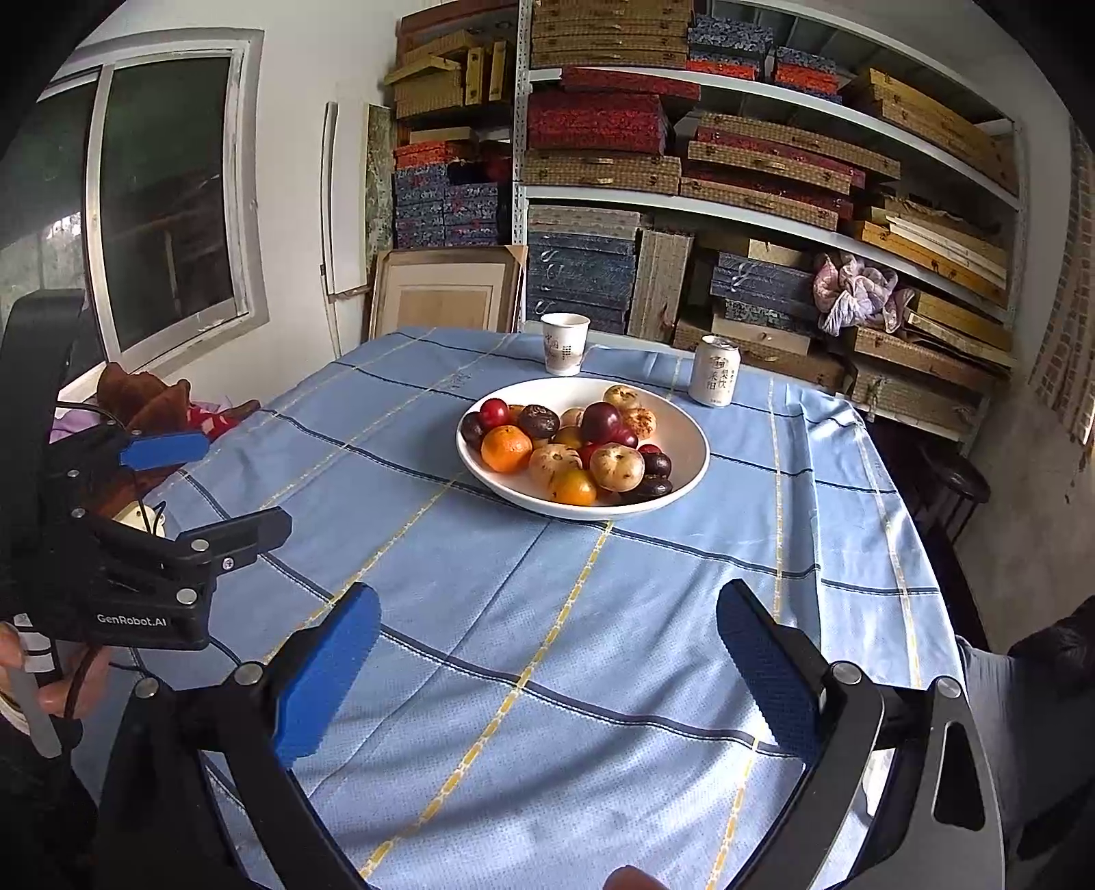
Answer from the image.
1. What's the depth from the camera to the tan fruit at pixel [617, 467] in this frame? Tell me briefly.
Close to 335 mm.
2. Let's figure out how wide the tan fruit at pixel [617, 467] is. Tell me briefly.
Around 44 mm across.
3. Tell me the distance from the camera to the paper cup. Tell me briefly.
About 582 mm.
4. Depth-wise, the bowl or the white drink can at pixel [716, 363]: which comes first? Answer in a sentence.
The bowl is nearer.
